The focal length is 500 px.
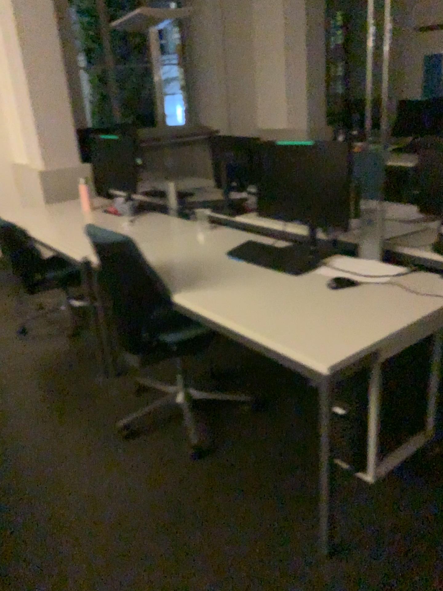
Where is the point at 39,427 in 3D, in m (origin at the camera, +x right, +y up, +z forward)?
(-0.89, -0.68, 2.43)

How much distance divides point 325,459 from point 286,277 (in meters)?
0.72

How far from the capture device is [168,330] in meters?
2.27

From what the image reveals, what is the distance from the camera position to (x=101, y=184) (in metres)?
3.66

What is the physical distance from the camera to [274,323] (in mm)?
1656

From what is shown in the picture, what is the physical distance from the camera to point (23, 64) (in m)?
3.96

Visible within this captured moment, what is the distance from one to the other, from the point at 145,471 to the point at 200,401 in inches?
18.8

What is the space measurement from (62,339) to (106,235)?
1597 mm

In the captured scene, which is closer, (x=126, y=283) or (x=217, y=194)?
(x=126, y=283)

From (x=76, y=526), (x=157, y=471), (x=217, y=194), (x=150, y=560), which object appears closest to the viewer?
(x=150, y=560)

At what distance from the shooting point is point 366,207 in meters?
2.77

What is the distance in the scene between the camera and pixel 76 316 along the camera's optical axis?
3.54 m

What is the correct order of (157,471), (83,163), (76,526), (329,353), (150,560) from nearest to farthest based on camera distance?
(329,353), (150,560), (76,526), (157,471), (83,163)

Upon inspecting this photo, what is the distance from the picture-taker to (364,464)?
1748 millimetres

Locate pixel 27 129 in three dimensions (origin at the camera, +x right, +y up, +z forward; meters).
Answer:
(-1.61, 1.33, 4.15)

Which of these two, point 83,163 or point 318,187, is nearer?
point 318,187

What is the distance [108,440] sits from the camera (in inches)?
90.0

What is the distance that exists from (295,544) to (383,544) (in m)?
0.29

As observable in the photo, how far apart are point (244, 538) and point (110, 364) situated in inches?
55.1

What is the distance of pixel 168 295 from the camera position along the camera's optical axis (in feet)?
6.48

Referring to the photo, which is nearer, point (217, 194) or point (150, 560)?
point (150, 560)

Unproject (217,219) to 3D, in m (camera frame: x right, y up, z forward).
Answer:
(-0.02, 0.42, 3.03)

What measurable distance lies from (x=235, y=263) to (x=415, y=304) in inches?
32.3
